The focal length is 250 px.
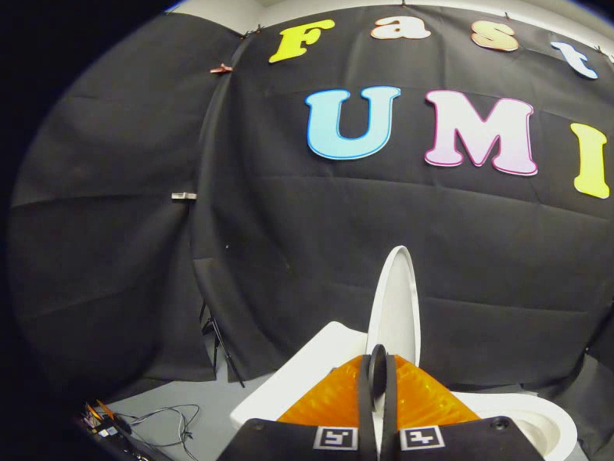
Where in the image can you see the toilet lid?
[397,298]

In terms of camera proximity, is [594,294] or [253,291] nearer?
[594,294]

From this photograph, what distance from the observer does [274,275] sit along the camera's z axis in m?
1.099

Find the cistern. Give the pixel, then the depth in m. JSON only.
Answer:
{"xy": [308, 369], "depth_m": 0.422}

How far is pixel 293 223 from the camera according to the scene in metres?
0.978

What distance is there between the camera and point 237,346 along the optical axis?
1.314 metres

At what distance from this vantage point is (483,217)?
63.8cm

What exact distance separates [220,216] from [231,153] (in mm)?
337

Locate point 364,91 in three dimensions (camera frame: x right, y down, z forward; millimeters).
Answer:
(162, -585, 772)

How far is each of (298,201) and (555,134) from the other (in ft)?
3.217

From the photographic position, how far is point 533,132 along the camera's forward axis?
502 mm

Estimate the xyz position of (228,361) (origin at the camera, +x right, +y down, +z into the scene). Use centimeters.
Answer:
(-62.6, 98.6, 146.0)

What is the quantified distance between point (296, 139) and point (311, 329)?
924mm

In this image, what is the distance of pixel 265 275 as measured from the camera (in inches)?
44.32

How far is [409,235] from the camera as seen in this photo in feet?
2.535

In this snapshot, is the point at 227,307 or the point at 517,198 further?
the point at 227,307

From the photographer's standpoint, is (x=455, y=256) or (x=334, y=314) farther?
(x=334, y=314)

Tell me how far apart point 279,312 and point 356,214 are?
2.169 ft

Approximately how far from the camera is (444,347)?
0.758 m
